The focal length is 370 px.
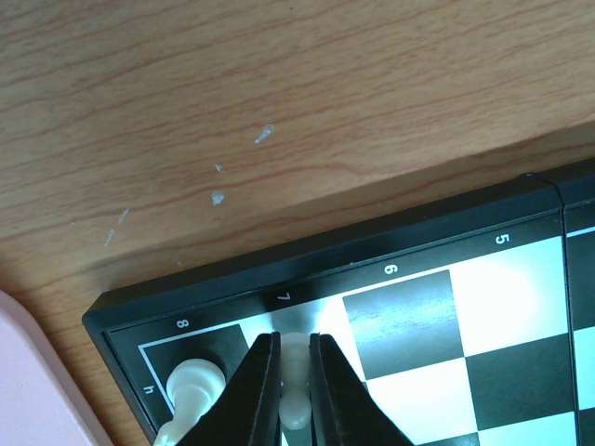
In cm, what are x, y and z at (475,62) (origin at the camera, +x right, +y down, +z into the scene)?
(5.1, -4.5, 10.1)

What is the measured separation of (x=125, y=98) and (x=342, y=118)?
0.206 feet

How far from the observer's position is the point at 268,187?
11.2 cm

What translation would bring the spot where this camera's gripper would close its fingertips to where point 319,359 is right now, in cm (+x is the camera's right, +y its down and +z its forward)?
(0.5, -0.6, -2.0)

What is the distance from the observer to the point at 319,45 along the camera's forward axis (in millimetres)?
100

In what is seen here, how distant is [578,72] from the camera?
0.102 m

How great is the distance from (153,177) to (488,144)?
102mm

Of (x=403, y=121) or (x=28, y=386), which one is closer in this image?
(x=403, y=121)

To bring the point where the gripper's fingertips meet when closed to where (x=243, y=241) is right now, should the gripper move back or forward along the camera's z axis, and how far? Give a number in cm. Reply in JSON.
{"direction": "forward", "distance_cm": 2.2}

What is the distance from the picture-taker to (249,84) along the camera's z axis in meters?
0.103

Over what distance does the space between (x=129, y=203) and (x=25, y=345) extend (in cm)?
5.8

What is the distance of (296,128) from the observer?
107mm

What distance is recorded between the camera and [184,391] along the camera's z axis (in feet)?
0.343

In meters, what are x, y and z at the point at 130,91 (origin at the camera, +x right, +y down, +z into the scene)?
(-0.047, -0.038, 0.103)

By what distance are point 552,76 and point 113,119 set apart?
12.7cm

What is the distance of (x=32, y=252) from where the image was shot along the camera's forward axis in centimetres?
11.9

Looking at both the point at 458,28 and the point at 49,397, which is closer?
the point at 458,28

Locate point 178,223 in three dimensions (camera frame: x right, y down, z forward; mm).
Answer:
(-37, 0, 116)

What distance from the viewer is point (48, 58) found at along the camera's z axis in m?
0.101

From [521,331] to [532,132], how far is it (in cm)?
6.0

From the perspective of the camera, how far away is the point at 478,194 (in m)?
0.107

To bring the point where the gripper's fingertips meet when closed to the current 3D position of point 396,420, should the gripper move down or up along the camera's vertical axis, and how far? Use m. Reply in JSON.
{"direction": "down", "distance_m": 0.031}

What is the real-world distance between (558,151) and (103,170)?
0.138m

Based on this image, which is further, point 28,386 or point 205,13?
point 28,386

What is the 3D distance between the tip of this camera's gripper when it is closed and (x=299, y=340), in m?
0.005
